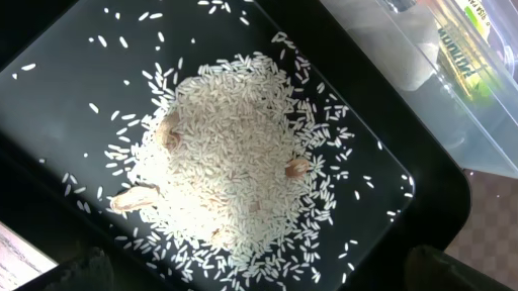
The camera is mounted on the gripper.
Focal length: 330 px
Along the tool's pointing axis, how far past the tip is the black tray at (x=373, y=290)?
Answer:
Roughly 87 millimeters.
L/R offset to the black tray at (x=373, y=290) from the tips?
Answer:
Right: 81 millimeters.
